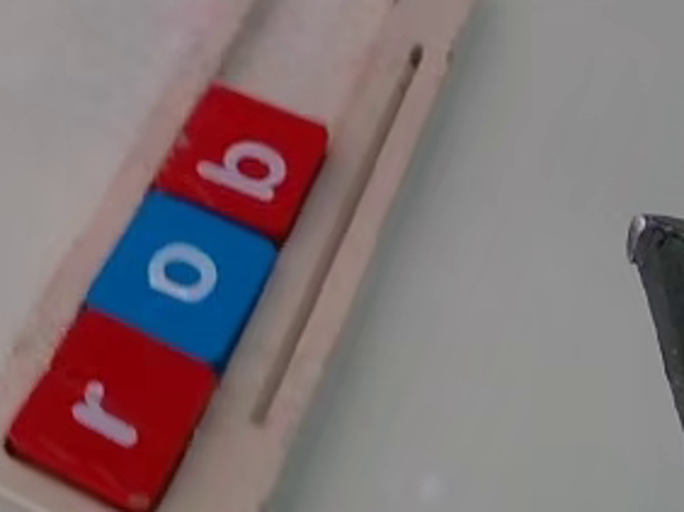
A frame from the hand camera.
A gripper closing on the red block at (246, 158) needs an opening of about 3.2 cm.
The distance from the camera to the red block at (246, 158) comes out to 22.1 cm.
